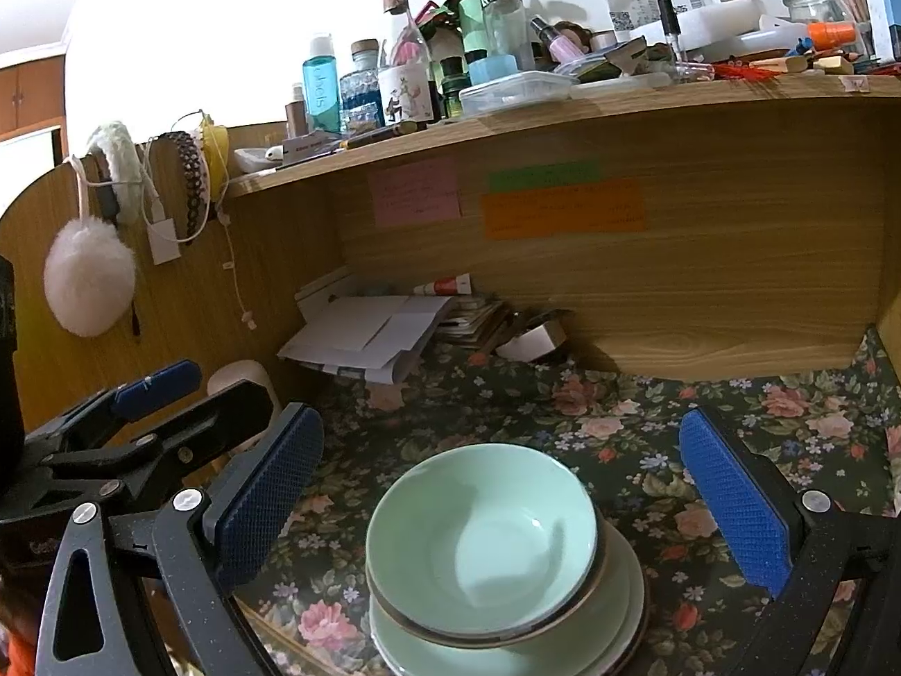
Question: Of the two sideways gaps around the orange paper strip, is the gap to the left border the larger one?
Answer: yes

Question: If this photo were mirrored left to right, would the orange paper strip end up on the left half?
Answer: yes

